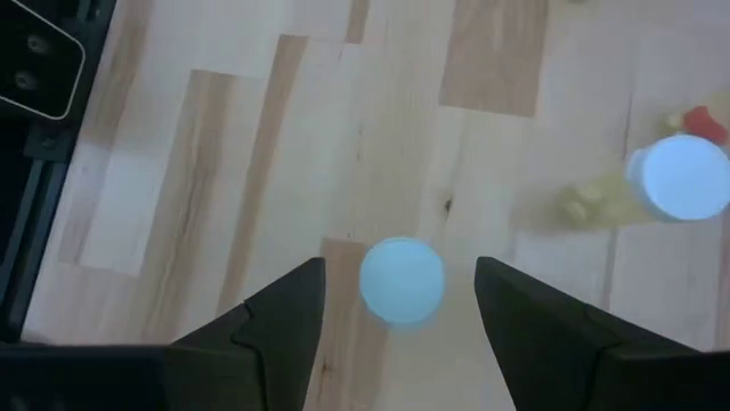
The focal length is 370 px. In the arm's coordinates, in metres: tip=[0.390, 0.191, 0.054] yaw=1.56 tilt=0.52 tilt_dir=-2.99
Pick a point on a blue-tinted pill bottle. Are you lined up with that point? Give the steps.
Blue-tinted pill bottle: at (402, 280)
Where the gripper would land: (403, 270)
Gap right in the picture ≈ -0.001 m
Gap up in the picture ≈ -0.003 m
Picture right, in the arm's axes = (cos(yaw), sin(yaw)) = (cos(1.56), sin(1.56)) = (0.011, 1.000)
Picture up, in the arm's axes = (-sin(yaw), cos(yaw)) = (-1.000, 0.011)
Move = gap right · picture right + gap up · picture up = -0.001 · (0.011, 1.000) + (-0.003) · (-1.000, 0.011) = (0.003, -0.001) m
Target = tip + move = (0.390, 0.191) + (0.003, -0.001) = (0.393, 0.190) m
Distance to move = √(0.003² + (-0.001)²) = 0.003 m
Lined up (within 0.02 m)? 0.003 < 0.02, so yes
